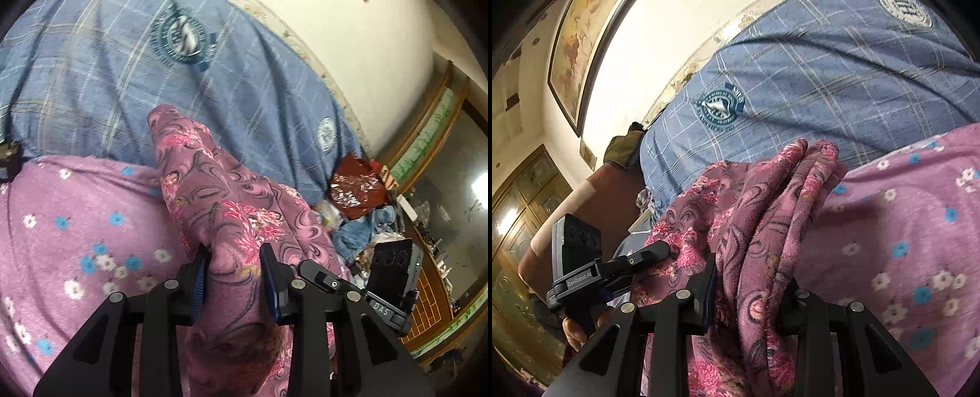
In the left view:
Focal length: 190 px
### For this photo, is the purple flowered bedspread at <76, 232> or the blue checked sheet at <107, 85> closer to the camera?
purple flowered bedspread

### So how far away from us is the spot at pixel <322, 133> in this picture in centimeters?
54.4

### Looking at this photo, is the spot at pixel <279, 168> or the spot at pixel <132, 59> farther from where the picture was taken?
spot at pixel <279, 168>

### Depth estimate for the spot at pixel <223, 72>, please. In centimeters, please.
30.4

